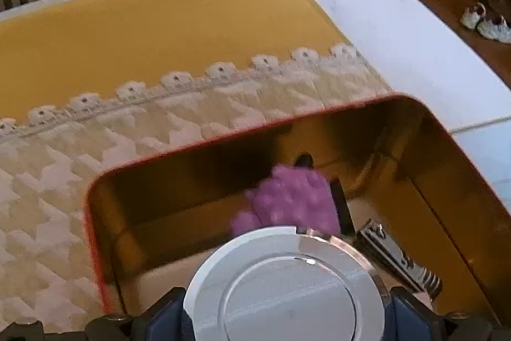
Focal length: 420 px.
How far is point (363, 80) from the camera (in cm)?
31.1
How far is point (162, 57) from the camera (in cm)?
30.4
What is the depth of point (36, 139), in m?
0.249
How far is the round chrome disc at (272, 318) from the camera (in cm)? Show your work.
True size ≈ 6.2 cm
Edge pixels: (190, 318), (385, 318)
Apparent size = 385 - 190 = 195 px
Depth = focal length * true size / apparent size = 420 * 6.2 / 195 = 13.4 cm
